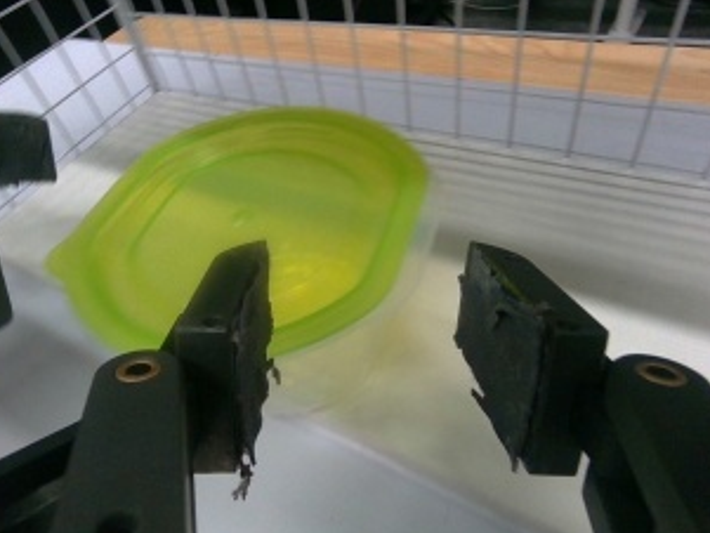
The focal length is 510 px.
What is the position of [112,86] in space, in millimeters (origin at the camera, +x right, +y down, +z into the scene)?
(-178, -133, 361)

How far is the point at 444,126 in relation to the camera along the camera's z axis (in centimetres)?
26.9

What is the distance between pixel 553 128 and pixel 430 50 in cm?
16.3

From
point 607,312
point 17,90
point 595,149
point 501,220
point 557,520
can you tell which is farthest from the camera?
point 17,90

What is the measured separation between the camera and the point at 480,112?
276mm

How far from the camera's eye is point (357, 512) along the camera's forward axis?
0.161 metres

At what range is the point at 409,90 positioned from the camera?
0.980 ft

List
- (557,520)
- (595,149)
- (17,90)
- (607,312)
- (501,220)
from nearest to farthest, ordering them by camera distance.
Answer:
(557,520) < (607,312) < (501,220) < (595,149) < (17,90)

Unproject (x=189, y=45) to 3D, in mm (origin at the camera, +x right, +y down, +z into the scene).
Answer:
(-135, -181, 407)

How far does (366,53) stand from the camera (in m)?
0.385

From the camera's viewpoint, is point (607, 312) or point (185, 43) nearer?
point (607, 312)

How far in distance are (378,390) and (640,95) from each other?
24.5 centimetres

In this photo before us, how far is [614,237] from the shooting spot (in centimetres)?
20.2

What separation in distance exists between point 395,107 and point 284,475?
7.84 inches

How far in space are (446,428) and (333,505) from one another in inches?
1.73

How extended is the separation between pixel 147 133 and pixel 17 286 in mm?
116

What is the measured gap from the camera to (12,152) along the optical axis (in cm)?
16.1

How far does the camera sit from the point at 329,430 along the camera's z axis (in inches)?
7.07

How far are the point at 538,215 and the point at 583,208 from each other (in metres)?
0.018

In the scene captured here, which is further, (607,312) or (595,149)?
(595,149)

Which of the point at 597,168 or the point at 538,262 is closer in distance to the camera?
the point at 538,262

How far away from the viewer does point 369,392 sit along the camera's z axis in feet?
0.567

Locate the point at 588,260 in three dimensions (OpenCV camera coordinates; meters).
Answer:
(0.086, -0.002, 0.196)
